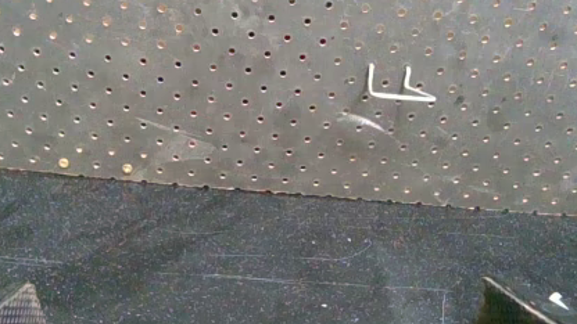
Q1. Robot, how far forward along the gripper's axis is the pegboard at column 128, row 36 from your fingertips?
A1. 24.9 cm

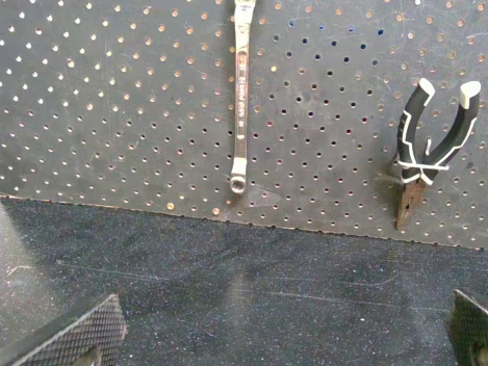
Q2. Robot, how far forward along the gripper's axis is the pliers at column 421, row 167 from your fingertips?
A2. 21.6 cm

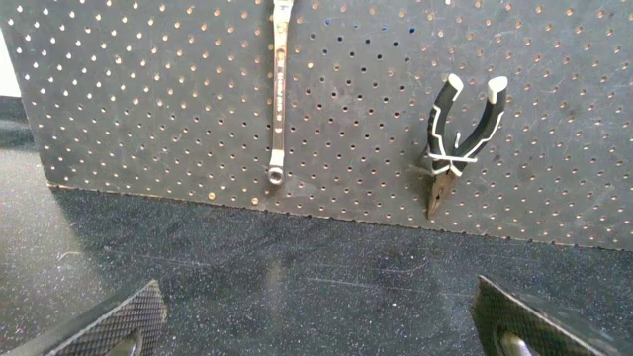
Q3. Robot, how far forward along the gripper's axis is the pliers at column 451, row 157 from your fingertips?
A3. 21.5 cm

